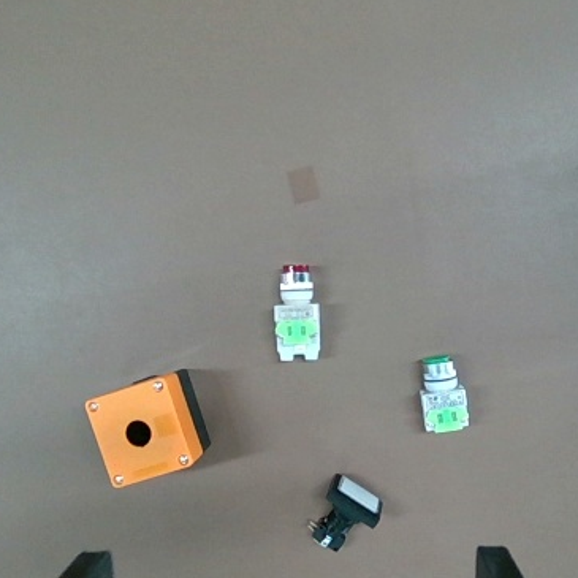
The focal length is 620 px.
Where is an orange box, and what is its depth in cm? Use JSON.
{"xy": [151, 434], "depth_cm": 50.3}
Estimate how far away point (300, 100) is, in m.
0.534
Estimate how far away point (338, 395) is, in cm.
55.2
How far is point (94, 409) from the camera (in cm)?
49.9
